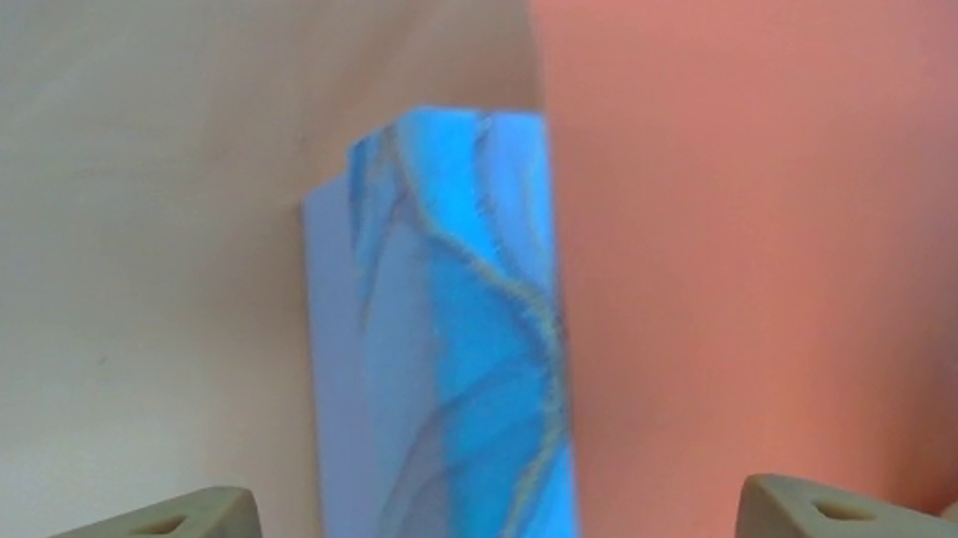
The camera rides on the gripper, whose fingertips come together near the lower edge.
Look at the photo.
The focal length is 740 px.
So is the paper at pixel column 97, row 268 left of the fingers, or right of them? left
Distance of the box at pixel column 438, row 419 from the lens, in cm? 9.8 centimetres
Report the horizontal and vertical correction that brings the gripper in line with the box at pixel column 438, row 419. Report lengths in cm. left: 0.7 centimetres / up: 0.8 centimetres
